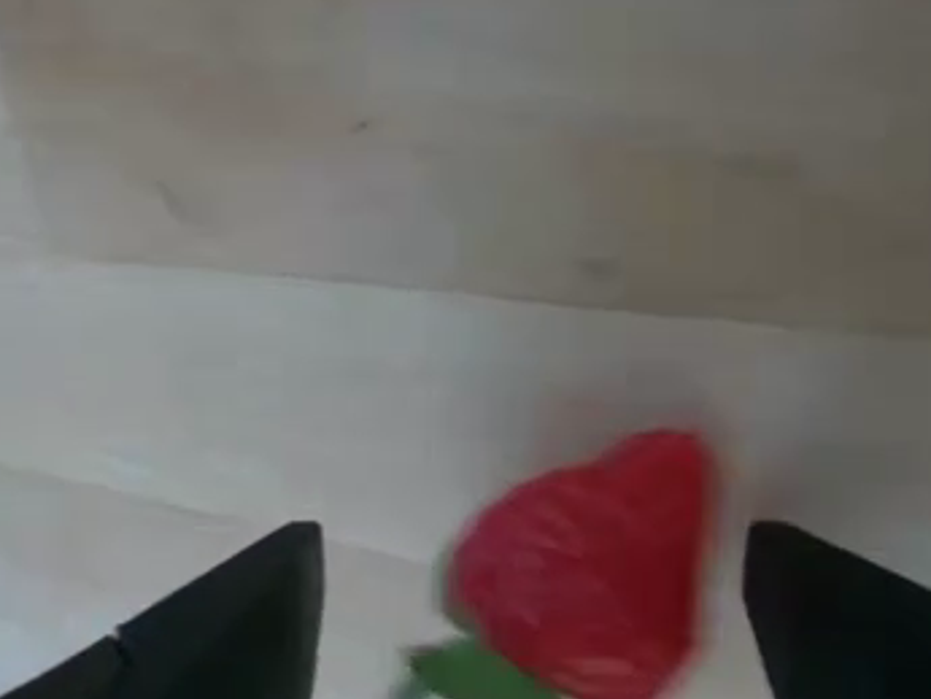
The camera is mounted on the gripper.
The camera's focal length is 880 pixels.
| shift to point the fingers at the red strawberry | Right by 0.3 cm, up by 0.8 cm |
| the red strawberry z-depth | 9.7 cm |
